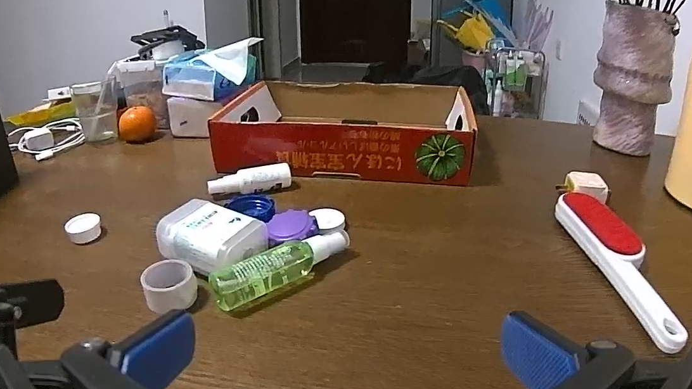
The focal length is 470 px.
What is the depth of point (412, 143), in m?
0.549
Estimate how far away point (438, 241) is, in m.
0.459
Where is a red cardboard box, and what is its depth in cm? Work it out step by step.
Pixel: (410, 133)
Edge pixels: (208, 123), (475, 137)
Size in the image = √((475 - 208)² + (137 - 123)²) = 267 px
Real size ≈ 32.8 cm
Distance from the camera = focal length · real size / size in the image = 470 · 32.8 / 267 = 57.7 cm
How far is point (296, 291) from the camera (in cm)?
38.9
